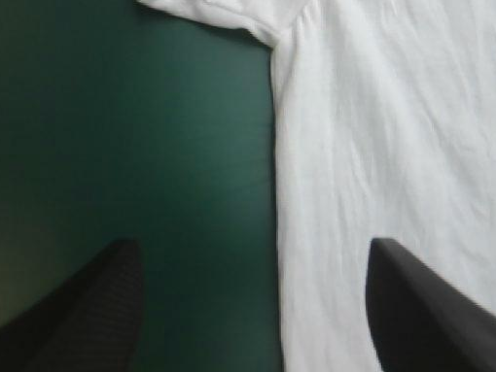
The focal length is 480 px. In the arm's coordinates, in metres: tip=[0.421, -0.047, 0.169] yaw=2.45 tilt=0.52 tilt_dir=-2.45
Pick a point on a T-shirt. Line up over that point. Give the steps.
T-shirt: pixel (414, 130)
Spot straight below the gripper: (238, 251)
Offset right in the image ≈ 0.071 m
Offset up in the image ≈ 0.047 m
Image right, in the arm's axes = (cos(yaw), sin(yaw)) = (cos(2.45), sin(2.45)) = (-0.770, 0.638)
Image up, in the arm's axes = (-sin(yaw), cos(yaw)) = (-0.638, -0.770)
Move = offset right * image right + offset up * image up = 0.071 * (-0.770, 0.638) + 0.047 * (-0.638, -0.770) = (-0.085, 0.009) m
Goal = tip + move = (0.421, -0.047) + (-0.085, 0.009) = (0.336, -0.038) m
Length of the move = sqrt((-0.085)^2 + 0.009^2) = 0.085 m
Lined up already (within 0.02 m)? 0.085 >= 0.02, so no
